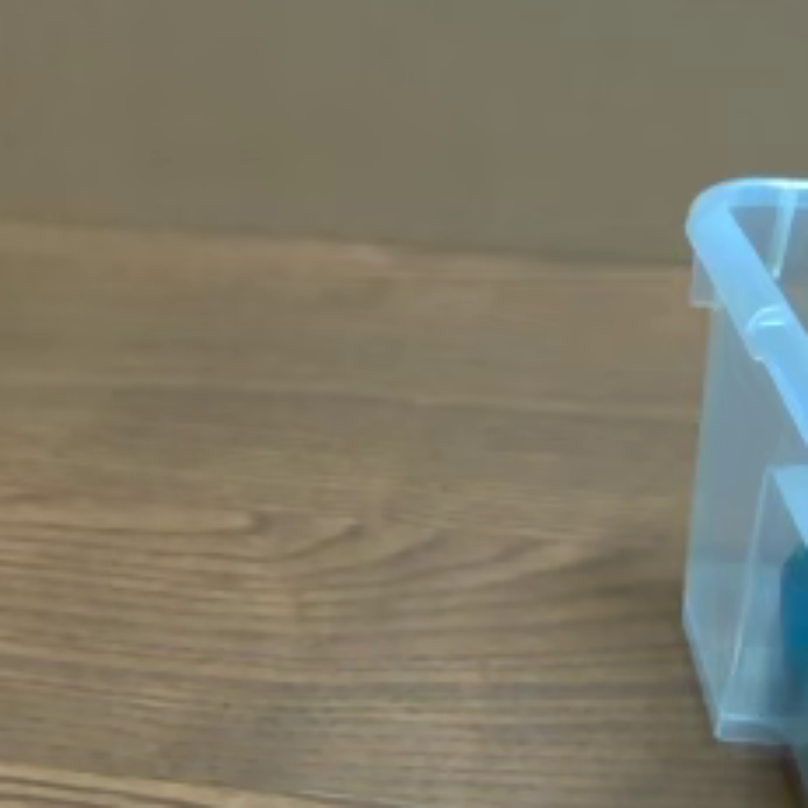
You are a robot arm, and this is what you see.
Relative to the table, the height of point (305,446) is 0 cm.
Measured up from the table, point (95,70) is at 9 cm.
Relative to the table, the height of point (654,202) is 3 cm.
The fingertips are 17 cm off the table.
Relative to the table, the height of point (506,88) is 9 cm.
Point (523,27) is 12 cm above the table.
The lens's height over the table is 25 cm.
